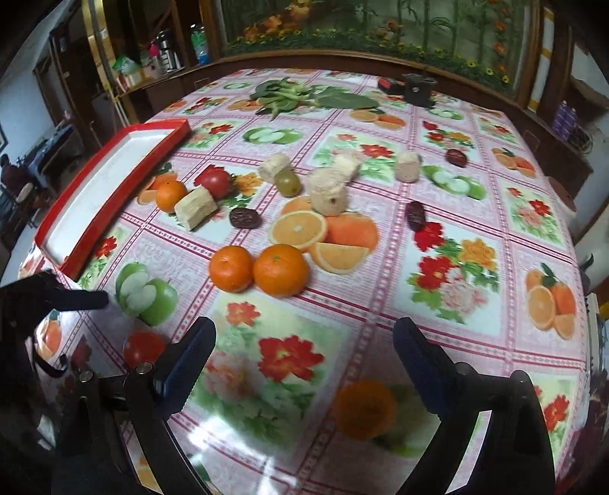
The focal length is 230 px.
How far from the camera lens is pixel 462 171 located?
0.233 meters

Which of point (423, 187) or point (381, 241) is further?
point (423, 187)

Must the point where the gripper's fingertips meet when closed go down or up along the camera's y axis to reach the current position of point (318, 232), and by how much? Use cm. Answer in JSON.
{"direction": "up", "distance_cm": 5.4}

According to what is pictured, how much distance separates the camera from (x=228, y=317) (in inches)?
6.14

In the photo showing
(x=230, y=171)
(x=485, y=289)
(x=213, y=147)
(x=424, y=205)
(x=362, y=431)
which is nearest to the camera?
(x=362, y=431)

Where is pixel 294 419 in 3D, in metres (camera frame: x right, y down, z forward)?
(-0.005, 0.101, 0.116)

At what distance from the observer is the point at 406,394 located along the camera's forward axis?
11.8 centimetres

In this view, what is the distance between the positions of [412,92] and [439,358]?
18.44 inches

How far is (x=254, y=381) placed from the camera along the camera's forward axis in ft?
0.429

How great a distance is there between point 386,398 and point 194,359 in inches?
4.46

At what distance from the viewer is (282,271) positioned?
0.144 metres

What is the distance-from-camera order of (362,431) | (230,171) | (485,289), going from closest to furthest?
(362,431), (485,289), (230,171)

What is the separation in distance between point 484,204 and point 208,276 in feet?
0.943

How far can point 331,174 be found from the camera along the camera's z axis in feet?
0.621

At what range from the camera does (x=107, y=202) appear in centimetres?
20.3

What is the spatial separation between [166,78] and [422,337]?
1781 mm

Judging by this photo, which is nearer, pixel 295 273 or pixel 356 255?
pixel 295 273

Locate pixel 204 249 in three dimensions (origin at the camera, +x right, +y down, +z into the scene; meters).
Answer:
(-0.084, -0.004, 0.189)

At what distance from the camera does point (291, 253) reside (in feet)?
0.488

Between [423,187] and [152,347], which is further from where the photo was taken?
[423,187]

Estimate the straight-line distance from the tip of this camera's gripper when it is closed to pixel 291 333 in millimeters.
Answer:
26

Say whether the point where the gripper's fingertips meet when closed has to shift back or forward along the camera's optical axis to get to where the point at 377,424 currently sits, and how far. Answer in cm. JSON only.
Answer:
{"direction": "back", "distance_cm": 1.9}

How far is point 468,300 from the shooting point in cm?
14.6

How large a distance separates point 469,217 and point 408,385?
0.172m

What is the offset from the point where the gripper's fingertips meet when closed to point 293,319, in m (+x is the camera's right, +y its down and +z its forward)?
(-0.008, 0.008, 0.024)

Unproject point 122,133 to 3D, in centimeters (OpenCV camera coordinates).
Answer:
(-37.4, -25.0, 32.8)

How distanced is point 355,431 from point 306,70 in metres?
0.694
